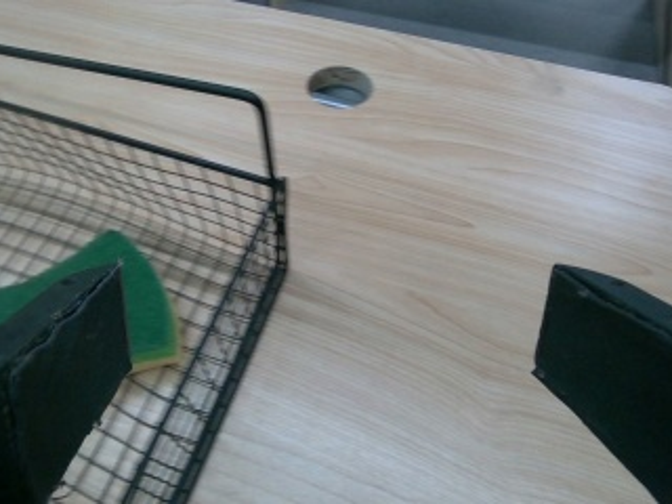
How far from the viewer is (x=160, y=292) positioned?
21.4 centimetres

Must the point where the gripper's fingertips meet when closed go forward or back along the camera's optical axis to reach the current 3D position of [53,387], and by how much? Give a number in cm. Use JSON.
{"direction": "back", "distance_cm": 5.2}

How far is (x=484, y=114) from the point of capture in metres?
0.337

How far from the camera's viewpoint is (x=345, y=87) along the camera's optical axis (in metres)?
0.373

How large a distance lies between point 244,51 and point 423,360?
0.281 metres

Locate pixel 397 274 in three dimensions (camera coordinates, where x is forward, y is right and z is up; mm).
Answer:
(257, 34, -12)

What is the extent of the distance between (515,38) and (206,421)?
159.6cm

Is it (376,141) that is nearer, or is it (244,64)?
(376,141)

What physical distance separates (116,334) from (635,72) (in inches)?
64.89

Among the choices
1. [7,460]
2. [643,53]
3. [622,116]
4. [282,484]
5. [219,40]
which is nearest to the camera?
[7,460]

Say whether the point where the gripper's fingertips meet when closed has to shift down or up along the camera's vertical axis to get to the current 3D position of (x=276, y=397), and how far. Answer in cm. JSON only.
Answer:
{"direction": "down", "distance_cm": 6.3}

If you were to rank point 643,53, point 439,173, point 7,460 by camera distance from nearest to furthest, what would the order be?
point 7,460 → point 439,173 → point 643,53

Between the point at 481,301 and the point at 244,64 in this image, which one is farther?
the point at 244,64

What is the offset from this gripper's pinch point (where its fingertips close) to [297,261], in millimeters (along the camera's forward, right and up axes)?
(145, -20, 1)

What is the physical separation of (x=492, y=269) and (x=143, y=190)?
212mm

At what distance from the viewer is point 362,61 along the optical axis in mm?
364

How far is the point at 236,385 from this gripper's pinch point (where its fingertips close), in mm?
126

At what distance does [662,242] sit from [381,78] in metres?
0.213

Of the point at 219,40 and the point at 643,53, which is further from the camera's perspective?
the point at 643,53

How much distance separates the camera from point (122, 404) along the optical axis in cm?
20.6

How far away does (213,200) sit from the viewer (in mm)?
277

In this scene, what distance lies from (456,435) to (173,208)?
0.196 m

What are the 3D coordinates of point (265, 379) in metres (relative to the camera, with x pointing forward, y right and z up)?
(0.219, -0.034, -0.062)

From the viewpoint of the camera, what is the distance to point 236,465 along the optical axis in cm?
19.7

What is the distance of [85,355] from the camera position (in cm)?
6.9

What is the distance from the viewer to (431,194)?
291mm

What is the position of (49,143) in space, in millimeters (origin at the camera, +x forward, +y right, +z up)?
(295, -197, 74)
